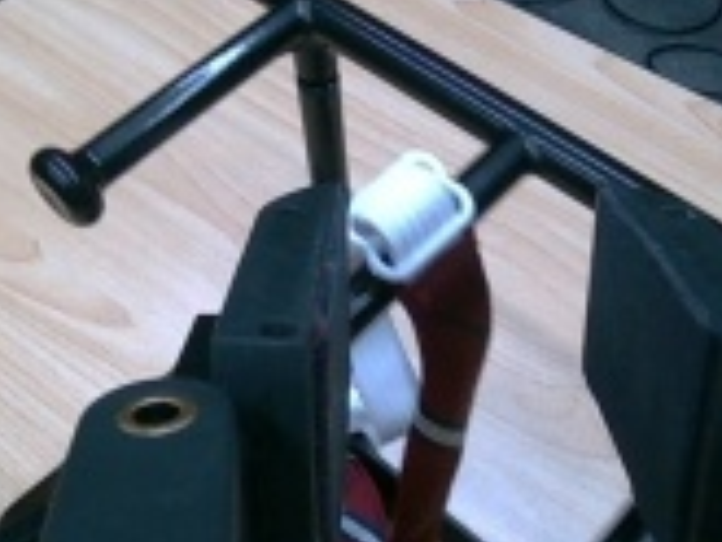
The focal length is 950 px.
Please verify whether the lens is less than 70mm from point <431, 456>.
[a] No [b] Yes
[a]

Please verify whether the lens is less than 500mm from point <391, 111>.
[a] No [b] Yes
[b]

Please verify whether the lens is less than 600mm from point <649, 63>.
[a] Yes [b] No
[b]

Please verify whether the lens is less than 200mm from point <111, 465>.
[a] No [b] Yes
[b]

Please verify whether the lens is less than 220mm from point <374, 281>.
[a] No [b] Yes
[b]

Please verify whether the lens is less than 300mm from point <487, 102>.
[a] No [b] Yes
[b]

